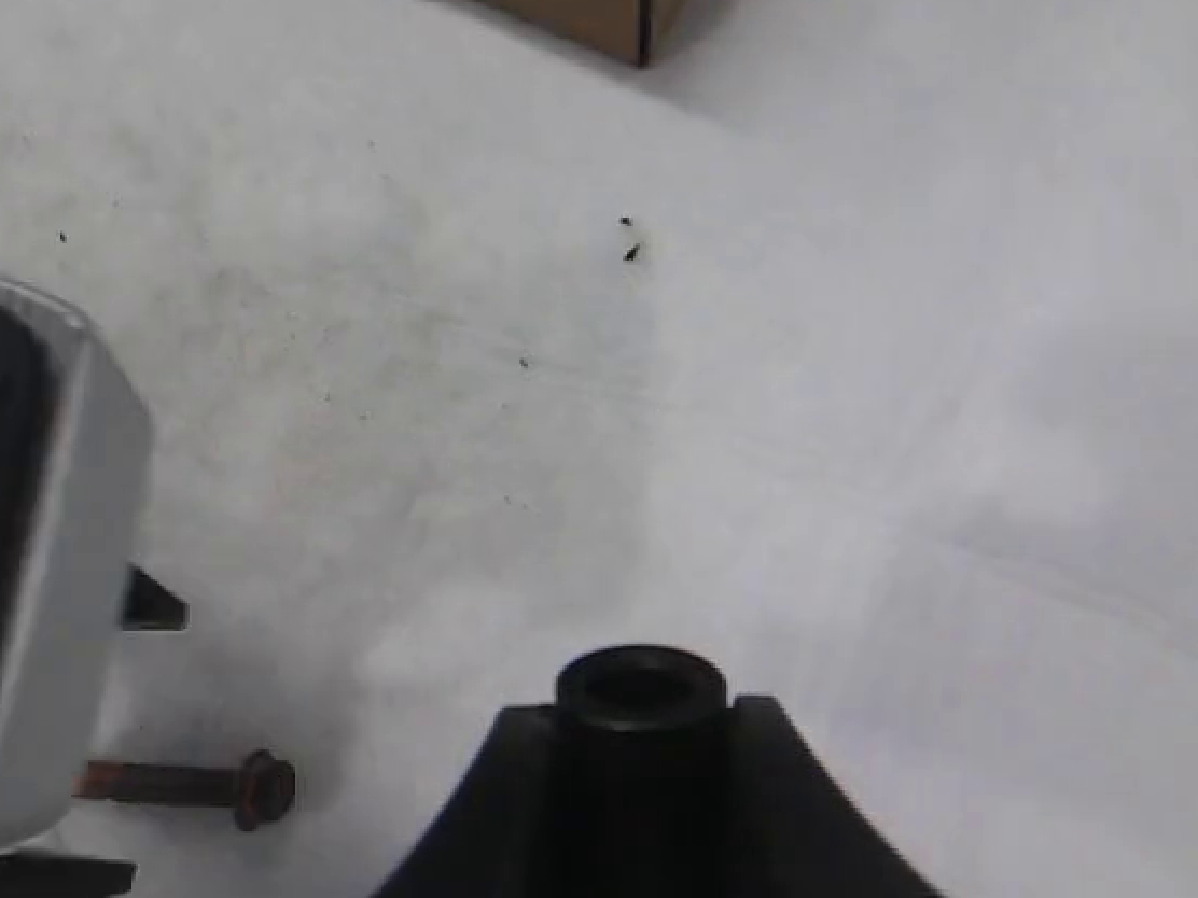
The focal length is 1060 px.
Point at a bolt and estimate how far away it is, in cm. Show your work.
Pixel: (257, 791)
Edge pixels: (98, 800), (296, 787)
Apparent size = √((296 − 98)² + (800 − 787)²) = 198 px
Actual size ≈ 4.9 cm
Depth = focal length × actual size ÷ apparent size = 1060 × 4.9 ÷ 198 = 26.2 cm
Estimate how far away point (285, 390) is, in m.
0.295
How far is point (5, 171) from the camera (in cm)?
30.0
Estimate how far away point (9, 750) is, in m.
0.118
